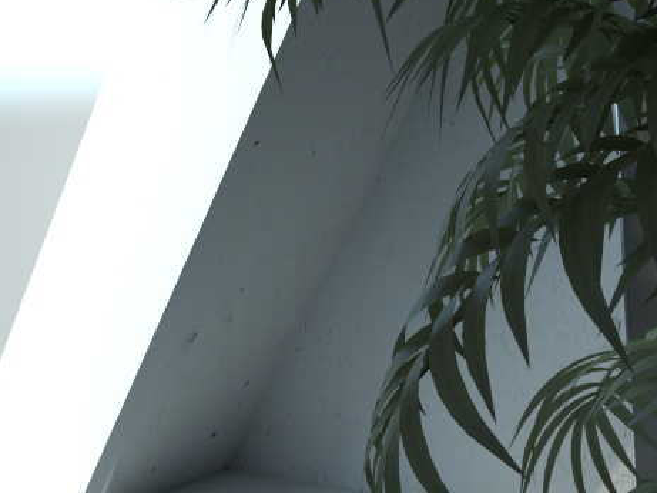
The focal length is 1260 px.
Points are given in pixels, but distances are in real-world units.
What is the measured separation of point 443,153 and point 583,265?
177cm

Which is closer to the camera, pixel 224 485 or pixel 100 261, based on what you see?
pixel 100 261

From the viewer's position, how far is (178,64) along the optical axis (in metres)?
2.17

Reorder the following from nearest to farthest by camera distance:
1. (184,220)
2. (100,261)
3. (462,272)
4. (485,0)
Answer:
(462,272) < (485,0) < (184,220) < (100,261)

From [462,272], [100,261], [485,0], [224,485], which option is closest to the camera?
[462,272]

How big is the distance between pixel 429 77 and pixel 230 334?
63cm

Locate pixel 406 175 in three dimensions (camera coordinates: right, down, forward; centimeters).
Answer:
(15, -14, 243)

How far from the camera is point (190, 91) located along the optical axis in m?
2.16

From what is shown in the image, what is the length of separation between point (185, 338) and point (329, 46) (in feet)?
2.09

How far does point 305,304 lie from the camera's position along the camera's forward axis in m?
2.62

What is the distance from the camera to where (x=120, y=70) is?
2.27m

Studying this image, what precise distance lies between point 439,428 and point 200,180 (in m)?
0.70

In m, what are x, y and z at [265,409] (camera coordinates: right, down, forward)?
(-0.13, 0.36, 2.77)

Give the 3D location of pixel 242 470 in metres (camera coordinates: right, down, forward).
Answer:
(-0.19, 0.50, 2.84)

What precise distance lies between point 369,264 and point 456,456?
0.42 m

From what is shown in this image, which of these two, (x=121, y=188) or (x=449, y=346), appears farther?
(x=121, y=188)

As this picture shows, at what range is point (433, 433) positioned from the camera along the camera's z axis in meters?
2.47

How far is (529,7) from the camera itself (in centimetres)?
68

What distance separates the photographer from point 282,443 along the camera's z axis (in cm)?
274

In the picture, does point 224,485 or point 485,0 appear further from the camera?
point 224,485

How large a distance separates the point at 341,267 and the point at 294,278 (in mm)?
109

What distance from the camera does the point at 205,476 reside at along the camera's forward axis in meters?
2.82

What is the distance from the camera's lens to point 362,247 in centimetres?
253
